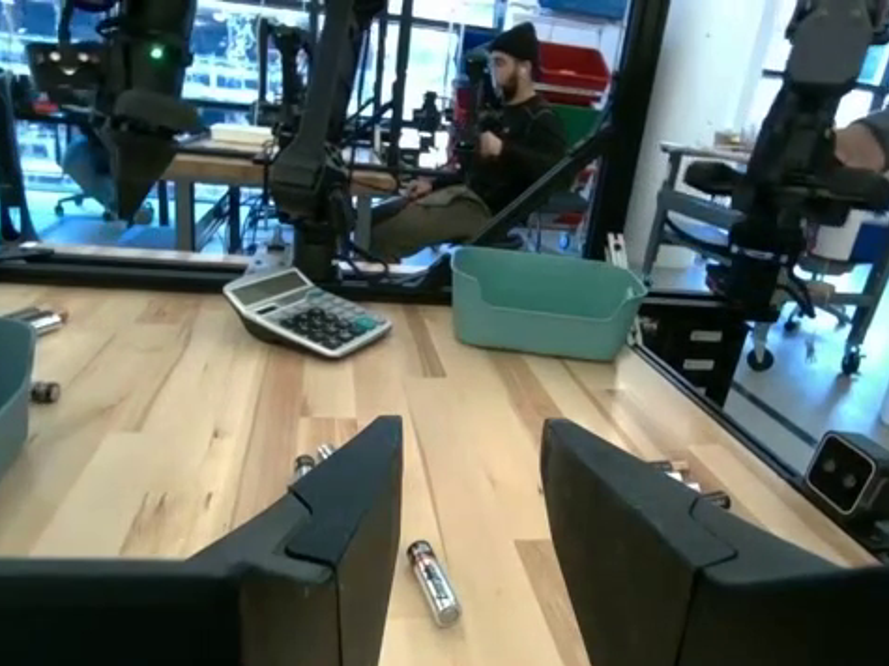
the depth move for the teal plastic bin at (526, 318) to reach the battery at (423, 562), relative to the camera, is closer
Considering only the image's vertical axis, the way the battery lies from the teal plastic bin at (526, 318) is down.
